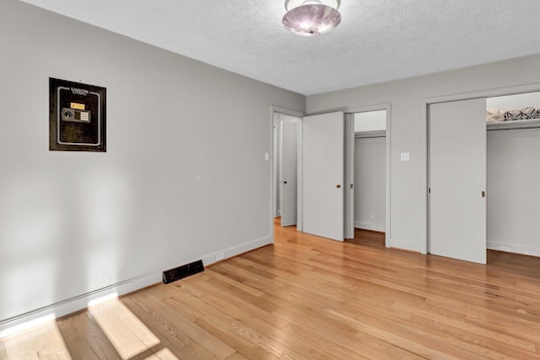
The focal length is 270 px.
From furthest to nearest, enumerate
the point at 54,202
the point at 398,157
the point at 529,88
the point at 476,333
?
the point at 398,157, the point at 529,88, the point at 54,202, the point at 476,333

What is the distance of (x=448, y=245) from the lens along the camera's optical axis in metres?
3.58

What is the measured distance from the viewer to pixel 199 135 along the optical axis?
3.32 metres

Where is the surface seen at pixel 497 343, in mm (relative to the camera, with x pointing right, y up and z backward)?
(1617, -1152, -1887)

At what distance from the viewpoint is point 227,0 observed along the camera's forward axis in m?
2.00

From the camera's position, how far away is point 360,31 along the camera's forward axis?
2391mm

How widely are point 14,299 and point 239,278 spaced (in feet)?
5.89

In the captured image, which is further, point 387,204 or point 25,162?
point 387,204

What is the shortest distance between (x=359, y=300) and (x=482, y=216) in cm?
210

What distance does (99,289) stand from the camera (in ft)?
8.69

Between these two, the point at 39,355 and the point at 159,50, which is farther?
the point at 159,50

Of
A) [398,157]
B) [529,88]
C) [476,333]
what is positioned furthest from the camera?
[398,157]

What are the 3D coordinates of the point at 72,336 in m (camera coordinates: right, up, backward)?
(-1.44, -1.14, -2.20)

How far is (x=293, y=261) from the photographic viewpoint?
3.57 m

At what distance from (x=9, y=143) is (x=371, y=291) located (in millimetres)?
3275

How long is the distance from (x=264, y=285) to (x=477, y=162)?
3.01 meters

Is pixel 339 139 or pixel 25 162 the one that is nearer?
pixel 25 162

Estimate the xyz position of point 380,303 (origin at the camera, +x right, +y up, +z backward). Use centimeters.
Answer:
(101, -112, -247)

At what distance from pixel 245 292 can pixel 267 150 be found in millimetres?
2101

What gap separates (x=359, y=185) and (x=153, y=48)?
13.1 feet

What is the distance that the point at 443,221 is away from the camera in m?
3.60

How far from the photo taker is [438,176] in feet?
11.8

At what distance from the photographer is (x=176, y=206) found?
3.15 meters
